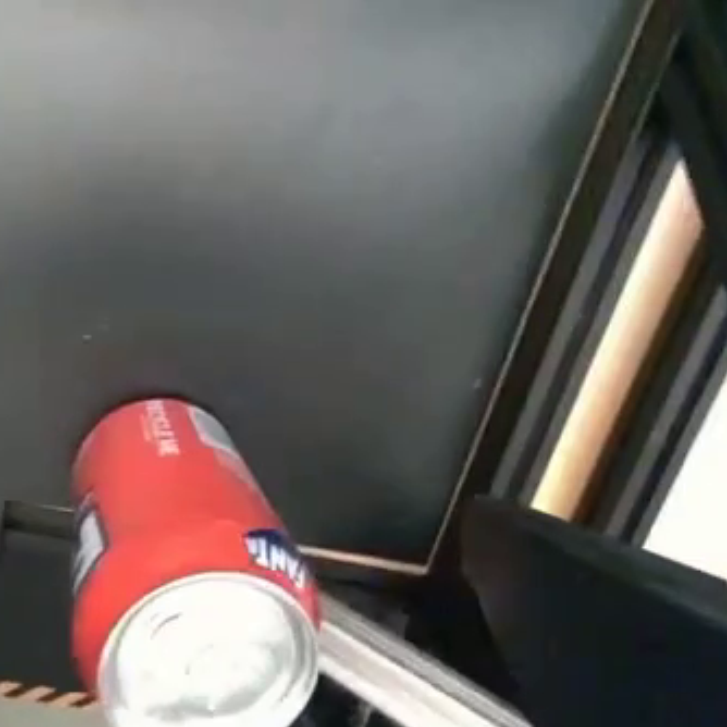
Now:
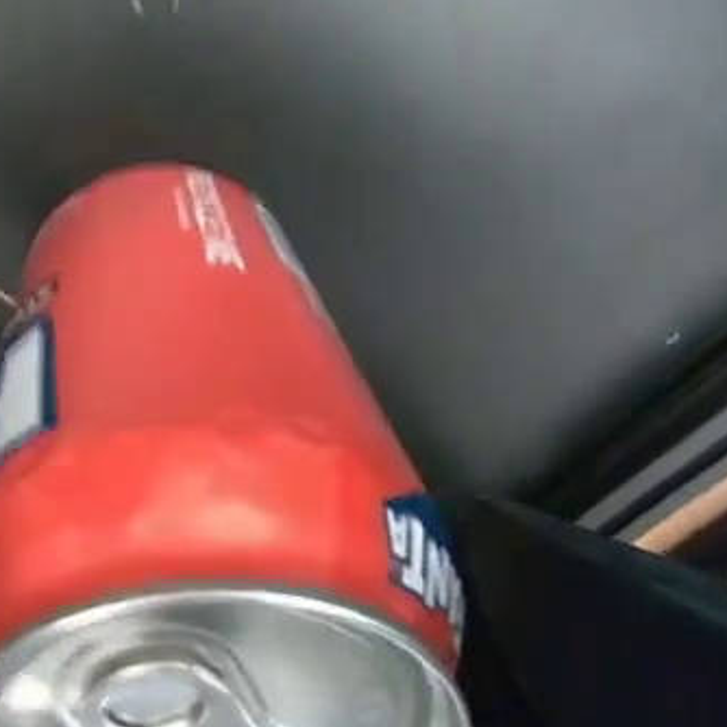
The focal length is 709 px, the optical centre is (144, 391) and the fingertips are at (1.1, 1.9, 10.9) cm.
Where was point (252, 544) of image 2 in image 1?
[198, 566]
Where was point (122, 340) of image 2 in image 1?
[130, 508]
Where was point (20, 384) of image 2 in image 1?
[90, 537]
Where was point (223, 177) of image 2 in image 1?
[169, 400]
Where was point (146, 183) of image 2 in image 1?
[125, 418]
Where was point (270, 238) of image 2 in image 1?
[198, 430]
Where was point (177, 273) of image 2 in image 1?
[147, 464]
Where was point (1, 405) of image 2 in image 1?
[84, 550]
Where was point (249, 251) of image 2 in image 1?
[182, 442]
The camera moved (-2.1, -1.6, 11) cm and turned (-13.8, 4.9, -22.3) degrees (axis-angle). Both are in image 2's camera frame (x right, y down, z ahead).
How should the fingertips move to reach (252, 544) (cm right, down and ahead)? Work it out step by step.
Same point in image 1: (198, 566)
Lens distortion: small
With the camera's turn undone = (198, 566) rotated by (13.8, -4.9, 22.3) degrees = (102, 391)
Shift in y = 391 − 544 = -153 px
Pixels from centre = 391 − 391 = 0 px
Depth = (focal length × move down − pixels from centre × move ahead) ÷ shift = (709 × (-1.6) − 0 × 11) ÷ (-153) = (-1134.4 − 0) ÷ (-153) = -1134.4 ÷ (-153) = 7.4 cm
Right of the camera = (x − centre x) × depth ÷ focal length = (252 − 144) × 7.4 ÷ 709 = 1.1 cm
Down from the camera = (y − centre y) × depth ÷ focal length = (544 − 391) × 7.4 ÷ 709 = 1.6 cm
Offset = (right, down, depth) − fingertips = (1.1, 1.6, 7.4) − (1.1, 1.9, 10.9) = (0.0, -0.3, -3.5) cm
Would closing now pinch that exact spot? maybe
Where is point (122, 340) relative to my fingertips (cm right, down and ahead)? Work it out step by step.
Same point in image 1: (130, 508)
Lens distortion: small
With the camera's turn undone = (130, 508) rotated by (13.8, -4.9, 22.3) degrees = (60, 315)
Shift in x = 60 − 122 = -62 px
Pixels from centre = 60 − 144 = -84 px
Depth = (focal length × move right − pixels from centre × move ahead) ÷ shift = (709 × (-2.1) − (-84) × 11) ÷ (-62) = (-1488.9 − (-924)) ÷ (-62) = -564.9 ÷ (-62) = 9.1 cm
Right of the camera = (x − centre x) × depth ÷ focal length = (122 − 144) × 9.1 ÷ 709 = -0.3 cm
Down from the camera = (y − centre y) × depth ÷ focal length = (340 − 391) × 9.1 ÷ 709 = -0.7 cm
Offset = (right, down, depth) − fingertips = (-0.3, -0.7, 9.1) − (1.1, 1.9, 10.9) = (-1.4, -2.6, -1.8) cm
Would closing now pinch that exact spot? no
